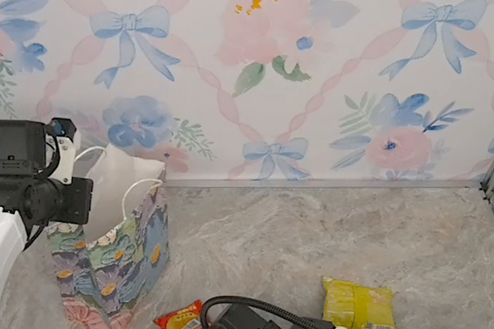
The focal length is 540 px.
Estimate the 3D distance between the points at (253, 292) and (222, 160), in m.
0.33
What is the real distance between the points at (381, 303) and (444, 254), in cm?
22.2
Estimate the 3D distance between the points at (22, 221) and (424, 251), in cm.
83.6
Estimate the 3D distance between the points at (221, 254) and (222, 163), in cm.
23.6
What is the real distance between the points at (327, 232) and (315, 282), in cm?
13.7
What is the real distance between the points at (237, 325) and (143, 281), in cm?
32.7
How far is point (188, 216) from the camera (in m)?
1.18
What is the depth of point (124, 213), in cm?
80.6
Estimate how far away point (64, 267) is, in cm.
88.4
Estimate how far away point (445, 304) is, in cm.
103.8
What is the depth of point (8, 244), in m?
0.57
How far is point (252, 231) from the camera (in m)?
1.15
